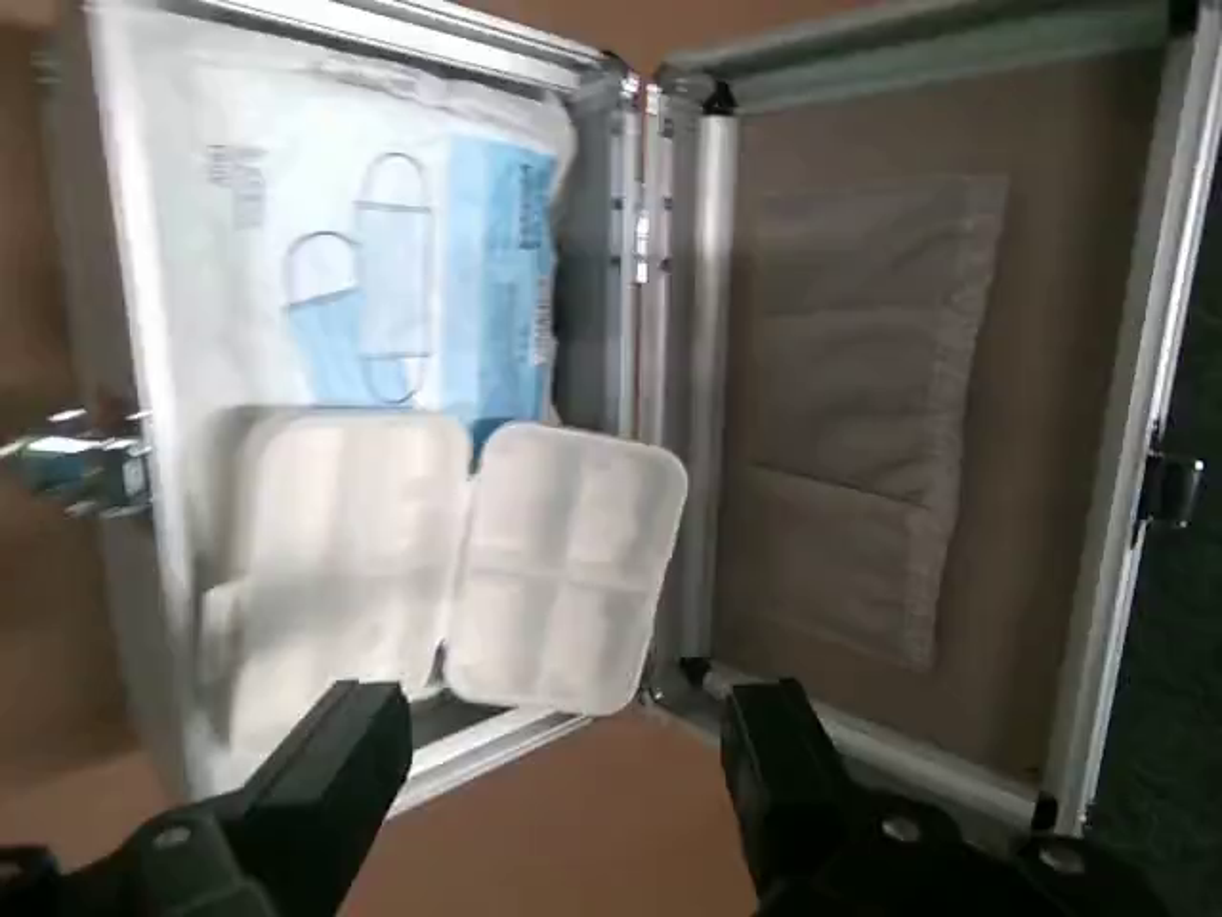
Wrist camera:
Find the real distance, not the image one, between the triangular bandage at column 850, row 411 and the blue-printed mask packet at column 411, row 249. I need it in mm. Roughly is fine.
155mm
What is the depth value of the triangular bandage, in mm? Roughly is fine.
253mm
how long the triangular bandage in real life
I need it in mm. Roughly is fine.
164mm
